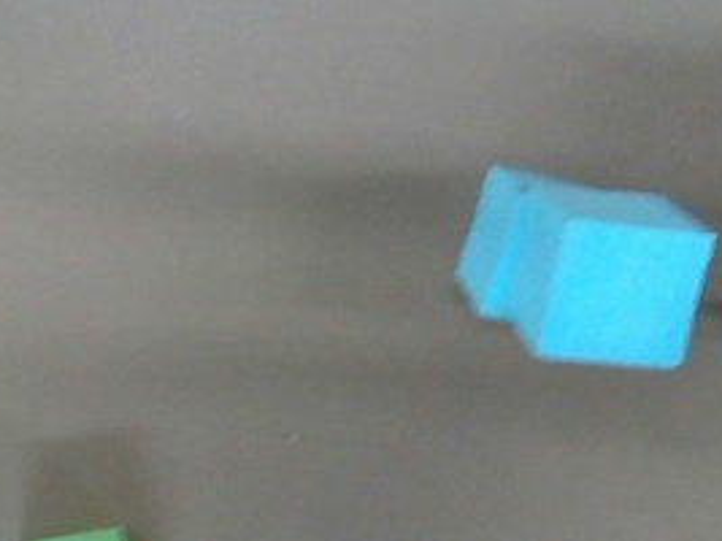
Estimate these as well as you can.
**What is the distance between the camera and pixel 325,512? Tell me briefly.**
Approximately 59.6 centimeters.

**How far is pixel 393,68 from me, looking through this camera? Answer in a sentence.**
I'd say 51.8 centimeters.

**distance camera pixel 212,136
Tell me briefly.**
Around 51.9 centimeters.

**Report the depth value at pixel 680,223. Answer in a sentence.**
Its depth is about 46.7 centimeters.

**How far is pixel 325,358 from where the picture was taken? Answer in a sentence.**
I'd estimate 56.5 centimeters.

**Pixel 325,358 from pixel 520,169, distance? Tell me briefly.**
Somewhere around 14.2 centimeters.

**What distance is pixel 333,231 from the camera at? Tell me briefly.**
54.2 centimeters or so.

**What's the range from the camera to pixel 520,169? Answer in a sentence.**
Its depth is about 54.2 centimeters.

